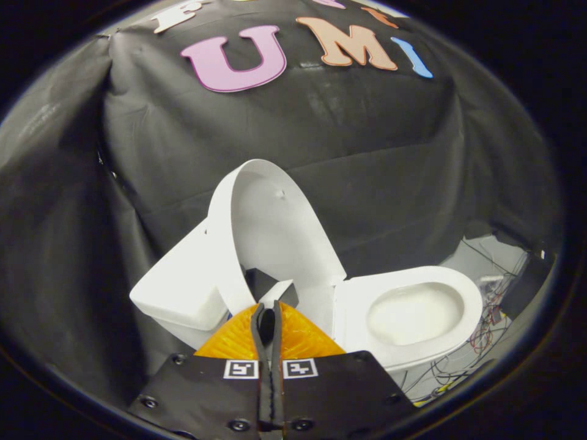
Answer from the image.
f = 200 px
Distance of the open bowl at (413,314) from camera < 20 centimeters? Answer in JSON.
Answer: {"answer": false}
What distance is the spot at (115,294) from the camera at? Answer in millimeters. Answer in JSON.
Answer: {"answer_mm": 284}
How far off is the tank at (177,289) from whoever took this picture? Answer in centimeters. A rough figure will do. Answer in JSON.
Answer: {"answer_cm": 16}
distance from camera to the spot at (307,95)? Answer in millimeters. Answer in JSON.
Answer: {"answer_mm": 483}
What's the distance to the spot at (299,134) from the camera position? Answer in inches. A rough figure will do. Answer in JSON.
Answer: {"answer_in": 21}
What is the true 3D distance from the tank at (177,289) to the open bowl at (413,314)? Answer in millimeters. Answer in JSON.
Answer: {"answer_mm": 563}
